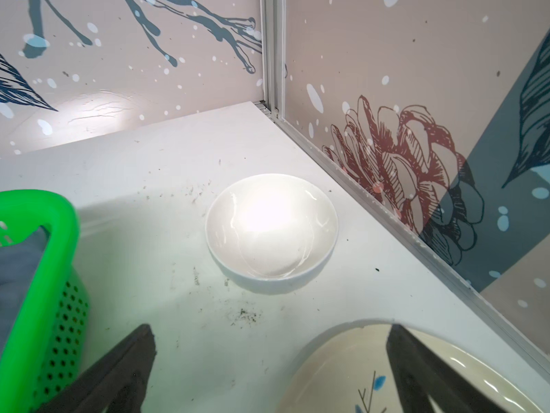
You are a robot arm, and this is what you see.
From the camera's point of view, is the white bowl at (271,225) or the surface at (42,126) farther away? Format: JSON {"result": "surface at (42,126)"}
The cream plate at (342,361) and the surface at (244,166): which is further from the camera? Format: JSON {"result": "surface at (244,166)"}
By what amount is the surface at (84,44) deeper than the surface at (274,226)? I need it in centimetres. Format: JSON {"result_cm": 10.9}
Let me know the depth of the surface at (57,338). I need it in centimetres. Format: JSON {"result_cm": 15.9}
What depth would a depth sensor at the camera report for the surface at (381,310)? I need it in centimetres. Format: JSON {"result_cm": 22.5}
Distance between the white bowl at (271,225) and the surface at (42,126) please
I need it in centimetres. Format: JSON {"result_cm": 48.3}
